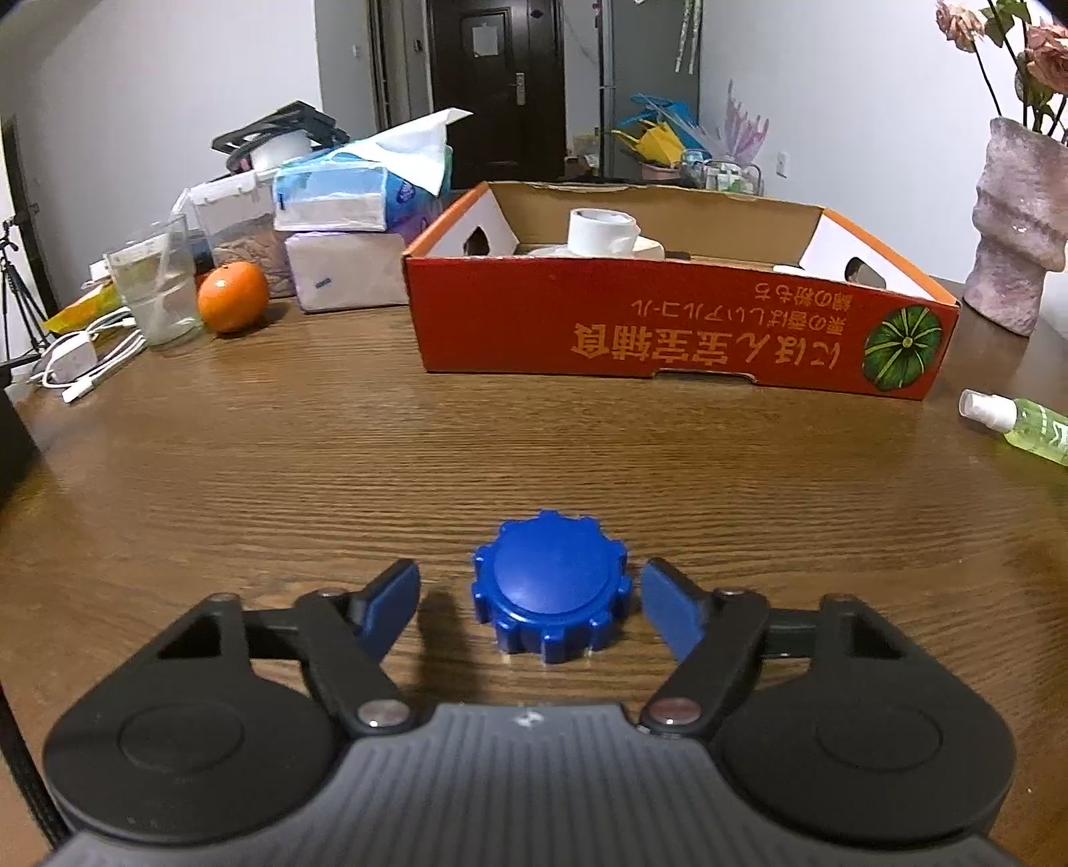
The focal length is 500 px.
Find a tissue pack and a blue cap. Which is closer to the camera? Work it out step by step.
Tissue pack: at (335, 191), depth ~ 30.4 cm
Blue cap: at (551, 585), depth ~ 14.9 cm
Comparison: 14.9 < 30.4
Answer: blue cap
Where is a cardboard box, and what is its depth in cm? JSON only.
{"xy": [751, 293], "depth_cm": 22.4}
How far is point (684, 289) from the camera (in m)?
0.228
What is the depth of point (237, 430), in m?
0.248
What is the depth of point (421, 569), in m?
0.177
